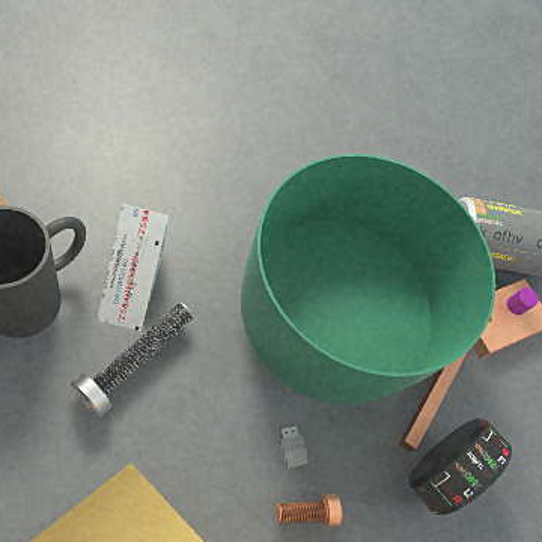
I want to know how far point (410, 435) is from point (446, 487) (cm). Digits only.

7.3

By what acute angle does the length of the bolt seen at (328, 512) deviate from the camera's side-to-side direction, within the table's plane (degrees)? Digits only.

6

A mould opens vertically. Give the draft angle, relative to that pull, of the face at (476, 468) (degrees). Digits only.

74

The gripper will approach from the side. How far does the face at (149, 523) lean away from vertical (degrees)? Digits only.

49

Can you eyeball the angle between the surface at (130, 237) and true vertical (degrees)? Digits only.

49

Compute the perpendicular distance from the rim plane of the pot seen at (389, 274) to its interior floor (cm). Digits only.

10.4

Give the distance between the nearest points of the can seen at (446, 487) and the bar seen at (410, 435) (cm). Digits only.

1.1

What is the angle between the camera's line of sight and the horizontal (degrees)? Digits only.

61

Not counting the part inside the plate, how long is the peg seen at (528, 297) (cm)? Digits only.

2.2

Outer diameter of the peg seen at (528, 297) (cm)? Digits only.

2.0

